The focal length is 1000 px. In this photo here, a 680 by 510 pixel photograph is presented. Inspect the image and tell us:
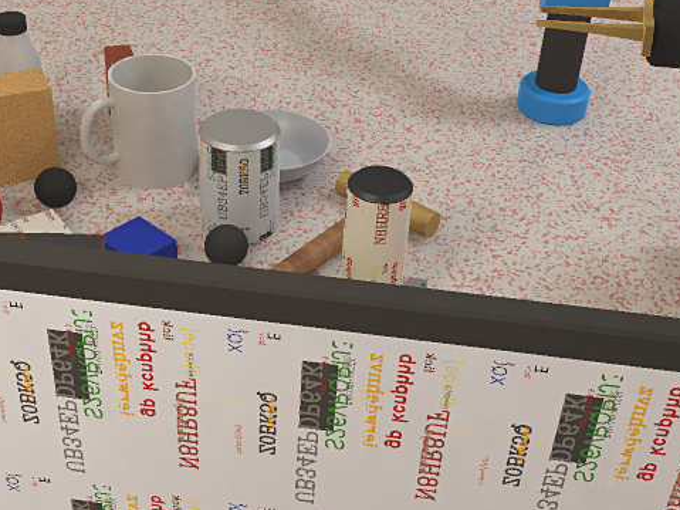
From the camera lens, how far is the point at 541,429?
228 mm

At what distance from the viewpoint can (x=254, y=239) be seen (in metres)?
0.934

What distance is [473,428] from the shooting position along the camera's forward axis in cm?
23.0

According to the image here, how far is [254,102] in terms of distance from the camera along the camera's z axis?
116.0 cm

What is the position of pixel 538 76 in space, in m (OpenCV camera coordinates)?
(0.231, -0.208, 1.153)

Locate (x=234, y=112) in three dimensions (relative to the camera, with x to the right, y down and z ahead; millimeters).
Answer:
(-97, -131, 917)

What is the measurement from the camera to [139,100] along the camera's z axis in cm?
94.4

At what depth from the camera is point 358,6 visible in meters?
1.402

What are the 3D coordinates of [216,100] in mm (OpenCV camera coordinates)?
(-145, -181, 1160)

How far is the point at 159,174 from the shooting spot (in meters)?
0.995

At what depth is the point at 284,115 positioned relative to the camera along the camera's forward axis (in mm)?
1077

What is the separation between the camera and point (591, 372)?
216 mm
